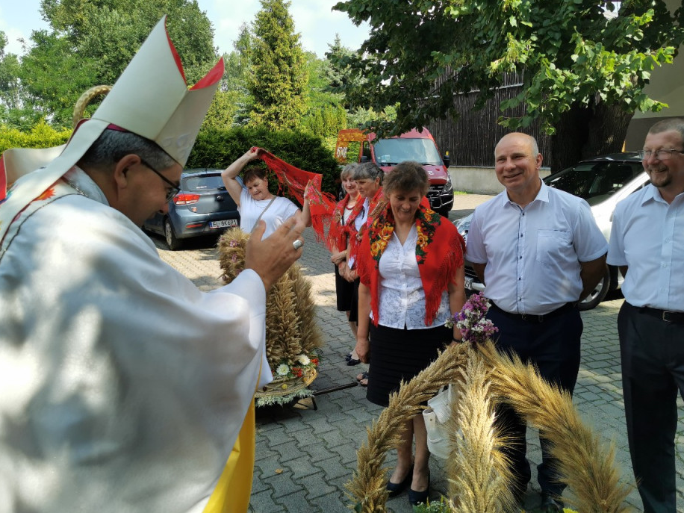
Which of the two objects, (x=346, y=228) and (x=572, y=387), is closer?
(x=572, y=387)

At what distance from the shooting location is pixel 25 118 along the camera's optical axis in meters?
27.8

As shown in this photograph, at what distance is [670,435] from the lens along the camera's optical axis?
8.79 feet

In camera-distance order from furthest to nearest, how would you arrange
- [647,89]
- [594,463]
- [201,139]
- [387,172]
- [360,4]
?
[201,139] → [647,89] → [360,4] → [387,172] → [594,463]

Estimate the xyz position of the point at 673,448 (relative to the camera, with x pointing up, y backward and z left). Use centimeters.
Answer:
(-94, -272, -162)

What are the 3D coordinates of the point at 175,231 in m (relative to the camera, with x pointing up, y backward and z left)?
(0.53, -12.13, 3.57)

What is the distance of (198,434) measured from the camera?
4.70 feet

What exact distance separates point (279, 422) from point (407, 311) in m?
1.73

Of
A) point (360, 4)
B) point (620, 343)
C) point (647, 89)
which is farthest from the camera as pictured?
point (647, 89)

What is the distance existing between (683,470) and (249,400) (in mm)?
3217

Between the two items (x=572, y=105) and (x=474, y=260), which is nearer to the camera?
(x=474, y=260)

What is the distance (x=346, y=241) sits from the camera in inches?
204

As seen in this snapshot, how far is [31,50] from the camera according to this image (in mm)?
26033

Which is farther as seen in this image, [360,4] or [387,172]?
[360,4]

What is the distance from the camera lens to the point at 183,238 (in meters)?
12.1

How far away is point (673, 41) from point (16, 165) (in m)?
6.99

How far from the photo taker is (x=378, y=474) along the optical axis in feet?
6.26

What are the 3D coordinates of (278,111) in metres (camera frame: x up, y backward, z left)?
(9.08, -35.29, 3.99)

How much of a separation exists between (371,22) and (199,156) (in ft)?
31.0

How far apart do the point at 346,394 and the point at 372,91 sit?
524 centimetres

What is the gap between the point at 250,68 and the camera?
121 ft

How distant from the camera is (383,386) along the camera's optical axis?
133 inches

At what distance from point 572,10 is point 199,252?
8860mm
